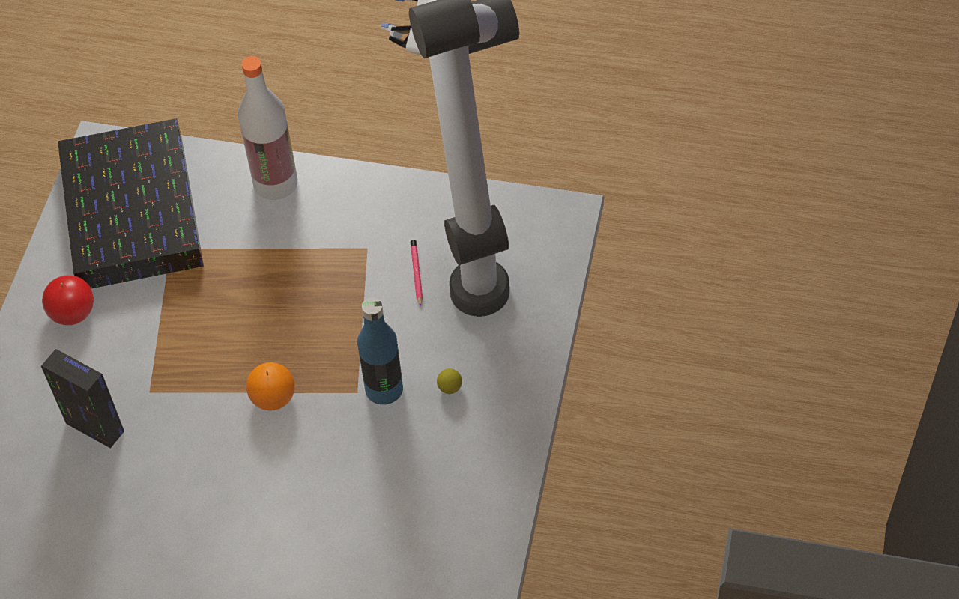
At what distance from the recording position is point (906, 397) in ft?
11.699

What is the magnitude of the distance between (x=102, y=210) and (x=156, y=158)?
13.4cm

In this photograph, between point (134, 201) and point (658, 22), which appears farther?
point (658, 22)

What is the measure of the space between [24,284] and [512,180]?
4.067ft

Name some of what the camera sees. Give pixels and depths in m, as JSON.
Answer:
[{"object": "pencil", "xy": [416, 271], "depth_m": 2.972}]

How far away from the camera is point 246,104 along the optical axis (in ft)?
9.537

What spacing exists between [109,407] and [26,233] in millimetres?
1217

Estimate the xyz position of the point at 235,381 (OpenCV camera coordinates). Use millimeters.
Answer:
(-384, 129, 2876)

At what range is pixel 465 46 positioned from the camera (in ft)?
8.402

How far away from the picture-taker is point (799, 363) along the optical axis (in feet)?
11.871

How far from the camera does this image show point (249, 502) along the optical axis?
275.5 centimetres

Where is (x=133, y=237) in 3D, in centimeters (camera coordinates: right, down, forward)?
(-56.3, -10.1, 297.9)

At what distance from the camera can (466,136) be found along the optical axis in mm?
2660

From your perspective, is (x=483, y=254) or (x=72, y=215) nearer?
(x=483, y=254)

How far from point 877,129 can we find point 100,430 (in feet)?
6.351

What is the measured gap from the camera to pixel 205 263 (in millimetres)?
3006

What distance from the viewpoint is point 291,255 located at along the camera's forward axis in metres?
3.010
